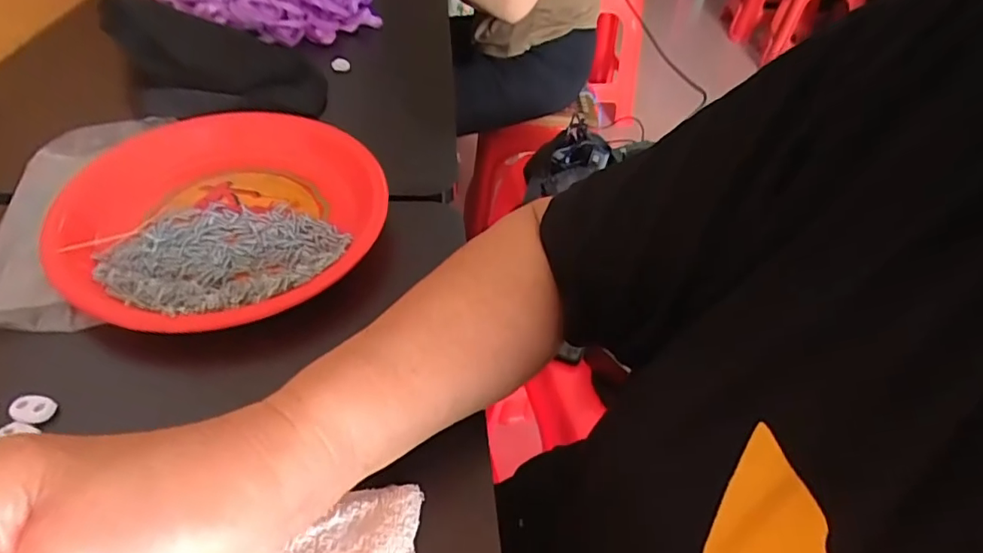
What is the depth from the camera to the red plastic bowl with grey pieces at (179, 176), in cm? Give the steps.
Edges: (39, 251), (387, 193)
Real span across the line of sight ~ 27.6 cm
Span in pixels = sqrt((387 - 39)**2 + (251 - 193)**2) = 353 px
Focal length ~ 550 px
Distance from the camera = focal length * real span / span in pixels = 550 * 27.6 / 353 = 43.0 cm
